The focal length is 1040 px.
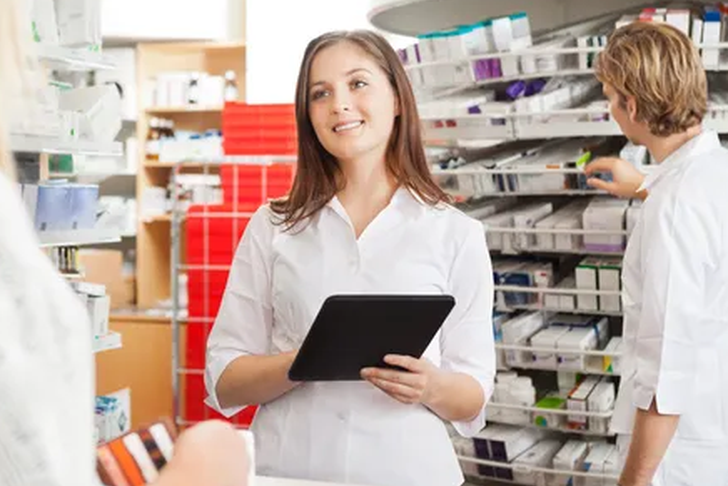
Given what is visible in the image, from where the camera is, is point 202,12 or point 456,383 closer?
point 456,383

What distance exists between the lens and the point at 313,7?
7567 mm

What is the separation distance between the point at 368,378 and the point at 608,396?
3.45 feet

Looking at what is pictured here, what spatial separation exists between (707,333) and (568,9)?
5.04 feet

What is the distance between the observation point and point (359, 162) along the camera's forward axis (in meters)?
2.24

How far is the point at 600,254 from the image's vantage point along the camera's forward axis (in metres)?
2.94

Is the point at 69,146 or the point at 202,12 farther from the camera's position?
the point at 202,12

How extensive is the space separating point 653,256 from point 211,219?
302cm

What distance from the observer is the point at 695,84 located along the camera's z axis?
7.45ft

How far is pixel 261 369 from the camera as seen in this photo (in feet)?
6.78

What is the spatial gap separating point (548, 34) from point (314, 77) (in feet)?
3.31

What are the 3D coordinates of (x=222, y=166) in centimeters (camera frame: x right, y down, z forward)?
(-67, -37, 497)

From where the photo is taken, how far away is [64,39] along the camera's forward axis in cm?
264

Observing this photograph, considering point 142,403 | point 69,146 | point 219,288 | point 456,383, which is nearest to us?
point 456,383

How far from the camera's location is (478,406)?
2117 mm

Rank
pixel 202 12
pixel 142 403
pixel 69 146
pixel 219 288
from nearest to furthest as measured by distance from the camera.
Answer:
1. pixel 69 146
2. pixel 219 288
3. pixel 142 403
4. pixel 202 12

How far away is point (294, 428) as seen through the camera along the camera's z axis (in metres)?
2.09

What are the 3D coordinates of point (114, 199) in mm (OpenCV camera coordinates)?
(-1972, -343, 8180)

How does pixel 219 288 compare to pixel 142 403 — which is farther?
pixel 142 403

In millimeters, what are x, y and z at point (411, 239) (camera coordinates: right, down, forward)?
(98, -7, 2154)

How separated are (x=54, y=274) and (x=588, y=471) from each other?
219cm

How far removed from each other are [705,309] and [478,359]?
0.50 meters

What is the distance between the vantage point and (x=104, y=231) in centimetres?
282
